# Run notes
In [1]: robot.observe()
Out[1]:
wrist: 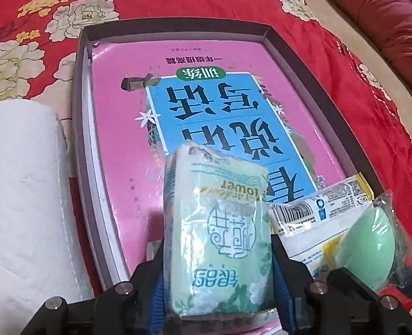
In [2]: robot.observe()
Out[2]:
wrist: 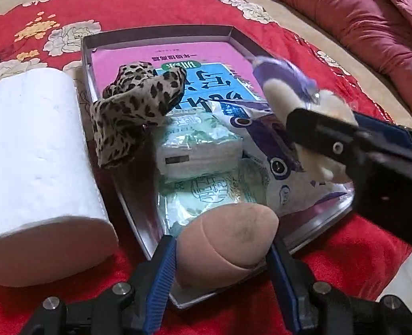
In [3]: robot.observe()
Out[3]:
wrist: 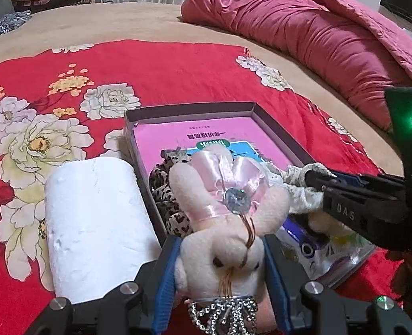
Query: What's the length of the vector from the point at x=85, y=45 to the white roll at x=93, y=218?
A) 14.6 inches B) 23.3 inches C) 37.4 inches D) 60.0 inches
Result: B) 23.3 inches
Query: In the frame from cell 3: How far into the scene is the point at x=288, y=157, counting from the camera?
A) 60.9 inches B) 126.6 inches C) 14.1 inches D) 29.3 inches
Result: C) 14.1 inches
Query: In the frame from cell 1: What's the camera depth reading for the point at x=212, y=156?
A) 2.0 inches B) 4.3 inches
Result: B) 4.3 inches
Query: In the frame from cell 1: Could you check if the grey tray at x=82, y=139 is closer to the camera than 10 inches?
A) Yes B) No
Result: A) Yes
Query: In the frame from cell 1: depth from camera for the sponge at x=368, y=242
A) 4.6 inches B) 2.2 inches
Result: A) 4.6 inches
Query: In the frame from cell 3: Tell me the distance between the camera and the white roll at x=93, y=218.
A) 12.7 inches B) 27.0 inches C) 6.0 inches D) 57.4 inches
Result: C) 6.0 inches
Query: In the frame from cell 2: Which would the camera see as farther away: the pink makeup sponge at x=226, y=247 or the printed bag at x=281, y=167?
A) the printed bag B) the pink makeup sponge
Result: A) the printed bag
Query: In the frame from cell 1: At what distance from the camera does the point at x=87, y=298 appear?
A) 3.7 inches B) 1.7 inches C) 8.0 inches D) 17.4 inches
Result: A) 3.7 inches
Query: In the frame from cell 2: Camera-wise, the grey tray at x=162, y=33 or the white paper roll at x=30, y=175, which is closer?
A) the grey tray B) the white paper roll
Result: B) the white paper roll
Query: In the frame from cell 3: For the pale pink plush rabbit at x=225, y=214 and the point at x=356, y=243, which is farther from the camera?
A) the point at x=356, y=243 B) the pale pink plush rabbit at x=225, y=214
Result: A) the point at x=356, y=243
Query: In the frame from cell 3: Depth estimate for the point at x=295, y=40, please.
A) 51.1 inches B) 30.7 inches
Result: B) 30.7 inches
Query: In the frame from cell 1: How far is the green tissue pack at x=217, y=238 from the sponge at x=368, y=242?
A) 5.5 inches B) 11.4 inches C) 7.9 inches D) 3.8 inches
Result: D) 3.8 inches
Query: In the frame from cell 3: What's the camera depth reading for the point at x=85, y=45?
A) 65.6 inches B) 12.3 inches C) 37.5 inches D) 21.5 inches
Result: D) 21.5 inches
